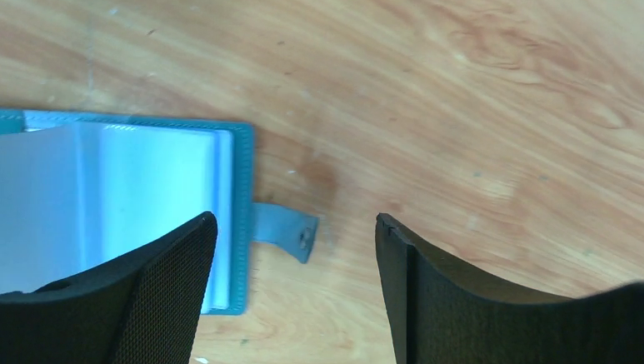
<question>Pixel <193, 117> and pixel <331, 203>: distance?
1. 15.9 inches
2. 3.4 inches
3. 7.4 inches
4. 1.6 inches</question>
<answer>2</answer>
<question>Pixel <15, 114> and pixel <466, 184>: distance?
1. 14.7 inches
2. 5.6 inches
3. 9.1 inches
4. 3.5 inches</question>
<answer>3</answer>
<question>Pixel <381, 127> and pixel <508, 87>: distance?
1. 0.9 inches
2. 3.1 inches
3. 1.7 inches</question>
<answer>2</answer>
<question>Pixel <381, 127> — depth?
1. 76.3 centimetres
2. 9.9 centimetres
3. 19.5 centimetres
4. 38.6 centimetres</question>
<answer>3</answer>
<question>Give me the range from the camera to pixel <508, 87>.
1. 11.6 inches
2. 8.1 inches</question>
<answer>2</answer>
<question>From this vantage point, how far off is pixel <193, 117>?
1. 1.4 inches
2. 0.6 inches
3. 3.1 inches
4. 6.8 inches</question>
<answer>4</answer>
